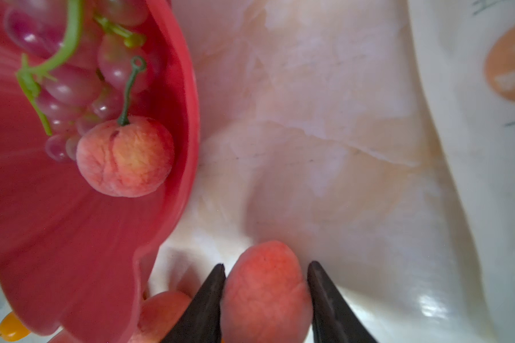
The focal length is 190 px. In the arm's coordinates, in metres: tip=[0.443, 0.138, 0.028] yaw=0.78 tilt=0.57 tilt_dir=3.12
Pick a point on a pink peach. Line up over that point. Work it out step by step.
Pink peach: pixel (124, 157)
Going straight down, the gripper lands at: (265, 272)
Offset right in the image ~ -0.056 m
Offset up in the image ~ 0.053 m
Image right, in the arm's axes = (cos(yaw), sin(yaw)) = (cos(0.78), sin(0.78)) = (0.711, 0.703)
Image up, in the arm's axes = (-sin(yaw), cos(yaw)) = (-0.703, 0.711)
Move = offset right * image right + offset up * image up = -0.056 * (0.711, 0.703) + 0.053 * (-0.703, 0.711) = (-0.077, -0.002) m
Target = tip + move = (0.443, 0.138) + (-0.077, -0.002) = (0.366, 0.136) m
Length of the move = sqrt((-0.077)**2 + (-0.002)**2) = 0.077 m
Lined up before moving (within 0.02 m)? 0.077 >= 0.02, so no
